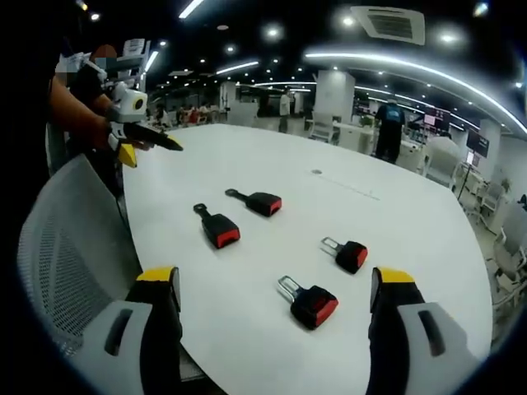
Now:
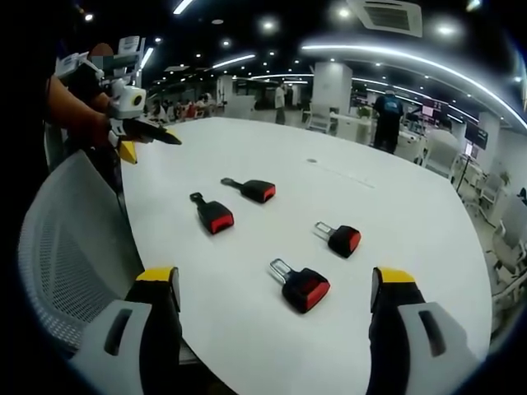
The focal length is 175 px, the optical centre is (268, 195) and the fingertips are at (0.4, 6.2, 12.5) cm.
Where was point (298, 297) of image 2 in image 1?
[307, 314]
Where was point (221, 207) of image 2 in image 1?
[227, 221]
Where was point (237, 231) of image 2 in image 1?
[243, 246]
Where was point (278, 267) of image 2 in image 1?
[286, 284]
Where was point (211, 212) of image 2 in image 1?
[216, 226]
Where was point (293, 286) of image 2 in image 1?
[302, 304]
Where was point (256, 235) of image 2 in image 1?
[263, 251]
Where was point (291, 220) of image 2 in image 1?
[298, 235]
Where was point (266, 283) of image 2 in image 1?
[274, 300]
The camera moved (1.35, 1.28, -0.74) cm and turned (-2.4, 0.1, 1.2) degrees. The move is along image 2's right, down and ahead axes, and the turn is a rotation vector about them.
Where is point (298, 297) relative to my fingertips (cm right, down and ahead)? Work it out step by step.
Match in image 1: (307, 314)
Lens distortion: too large to triangulate
Depth ≈ 18.5 cm
Right of the camera ≈ 3.6 cm
Down from the camera ≈ 12.5 cm
Offset = (right, down, depth) − fingertips = (3.6, 12.5, 18.5) − (0.4, 6.2, 12.5) = (3.2, 6.3, 6.0) cm
Between the fingers? no
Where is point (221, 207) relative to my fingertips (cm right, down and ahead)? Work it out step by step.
Match in image 1: (227, 221)
Lens distortion: small
With the camera's turn undone = (227, 221) rotated by (2.4, -0.1, -1.2) degrees = (227, 214)
Shift in y = 214 − 207 = 7 px, too small to triangulate
Depth ≈ 33.1 cm
Right of the camera ≈ -9.2 cm
Down from the camera ≈ 2.4 cm
Offset = (right, down, depth) − fingertips = (-9.2, 2.4, 33.1) − (0.4, 6.2, 12.5) = (-9.6, -3.8, 20.6) cm
Between the fingers? no
